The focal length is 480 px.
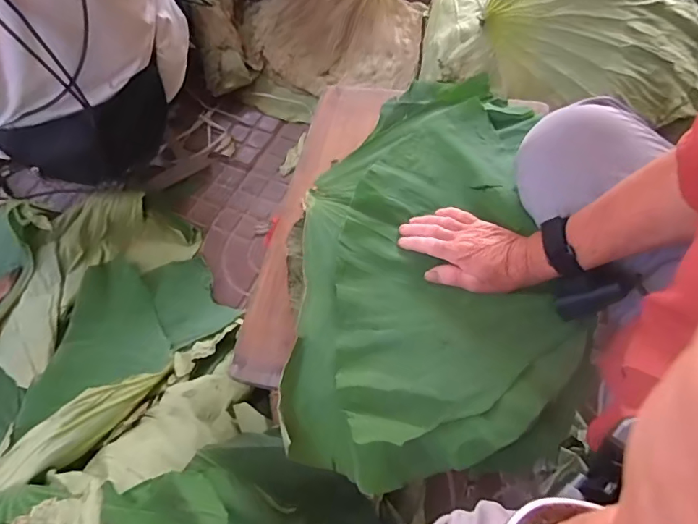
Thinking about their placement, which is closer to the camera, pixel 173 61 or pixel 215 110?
pixel 173 61

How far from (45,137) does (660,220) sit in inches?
30.96

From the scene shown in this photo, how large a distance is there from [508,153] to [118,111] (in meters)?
0.574

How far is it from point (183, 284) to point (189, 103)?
481mm

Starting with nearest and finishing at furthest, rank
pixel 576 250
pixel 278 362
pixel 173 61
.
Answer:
pixel 576 250, pixel 278 362, pixel 173 61

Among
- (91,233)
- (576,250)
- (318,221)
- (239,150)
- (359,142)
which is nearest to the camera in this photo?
(576,250)

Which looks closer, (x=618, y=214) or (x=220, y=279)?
(x=618, y=214)

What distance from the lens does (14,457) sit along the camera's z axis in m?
0.550

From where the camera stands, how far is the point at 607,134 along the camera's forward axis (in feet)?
1.567

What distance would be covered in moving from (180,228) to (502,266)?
65.5cm

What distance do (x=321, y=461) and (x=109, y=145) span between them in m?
0.563

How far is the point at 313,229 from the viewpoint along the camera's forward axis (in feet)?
1.868

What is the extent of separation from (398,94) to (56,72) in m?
0.454

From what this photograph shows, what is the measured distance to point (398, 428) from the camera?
0.450 m

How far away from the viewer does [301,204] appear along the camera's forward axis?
23.61 inches

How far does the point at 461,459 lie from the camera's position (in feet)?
1.467

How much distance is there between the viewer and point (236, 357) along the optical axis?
20.76 inches

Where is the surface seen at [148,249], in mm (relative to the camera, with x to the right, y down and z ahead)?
(-373, -24, 901)

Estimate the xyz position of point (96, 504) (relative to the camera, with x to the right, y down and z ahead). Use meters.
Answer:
(-0.210, 0.202, 0.402)

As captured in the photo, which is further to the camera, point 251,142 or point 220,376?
point 251,142

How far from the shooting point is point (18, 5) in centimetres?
57.0

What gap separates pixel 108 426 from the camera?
1.948 ft

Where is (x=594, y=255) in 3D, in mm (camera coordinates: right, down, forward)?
(230, -6, 441)
